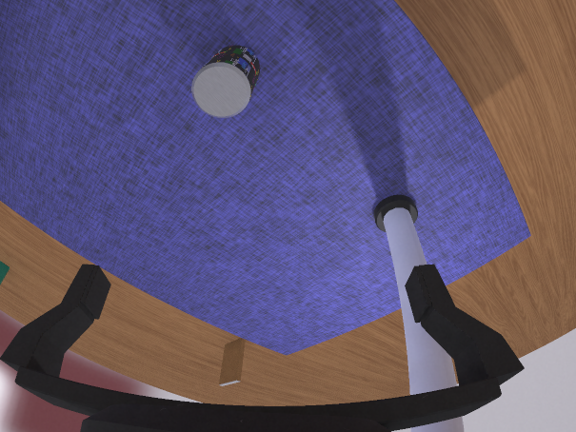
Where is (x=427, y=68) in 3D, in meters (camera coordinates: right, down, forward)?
(0.215, -0.226, 0.413)

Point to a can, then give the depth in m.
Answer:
[226,82], 0.340 m

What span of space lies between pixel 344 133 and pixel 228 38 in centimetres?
23.9

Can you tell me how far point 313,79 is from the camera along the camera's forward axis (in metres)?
0.44

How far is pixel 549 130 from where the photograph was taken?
1.04 m

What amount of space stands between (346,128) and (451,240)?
1.280 feet

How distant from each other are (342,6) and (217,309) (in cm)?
83.9

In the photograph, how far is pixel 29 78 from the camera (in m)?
0.41

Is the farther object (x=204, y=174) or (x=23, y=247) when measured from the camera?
(x=23, y=247)

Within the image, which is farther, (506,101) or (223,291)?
(506,101)

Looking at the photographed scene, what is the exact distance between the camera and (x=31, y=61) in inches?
15.32

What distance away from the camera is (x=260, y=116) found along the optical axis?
1.593 feet

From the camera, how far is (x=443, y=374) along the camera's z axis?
0.29 metres

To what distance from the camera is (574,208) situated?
1.33 m

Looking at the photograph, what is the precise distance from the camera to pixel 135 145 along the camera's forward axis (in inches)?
20.58

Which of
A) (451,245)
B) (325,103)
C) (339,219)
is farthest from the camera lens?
(451,245)

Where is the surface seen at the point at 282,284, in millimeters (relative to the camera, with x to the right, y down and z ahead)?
(-15, 175, 793)

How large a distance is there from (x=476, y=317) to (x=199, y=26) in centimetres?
265.4
